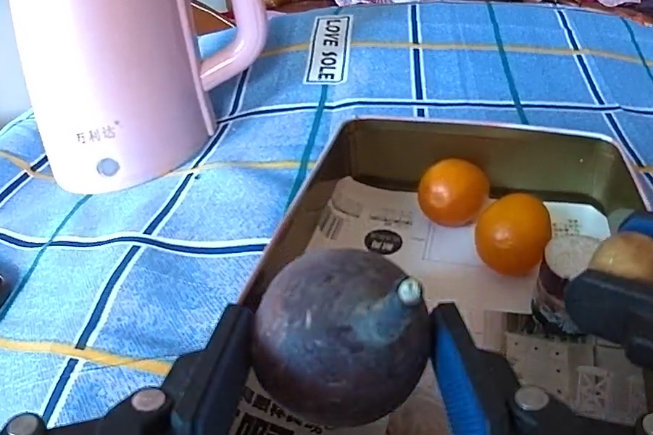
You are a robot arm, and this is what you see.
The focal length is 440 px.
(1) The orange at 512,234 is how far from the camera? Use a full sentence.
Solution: The distance from the camera to the orange at 512,234 is 0.177 meters.
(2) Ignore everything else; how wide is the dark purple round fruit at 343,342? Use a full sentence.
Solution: For the dark purple round fruit at 343,342, the width is 0.043 meters.
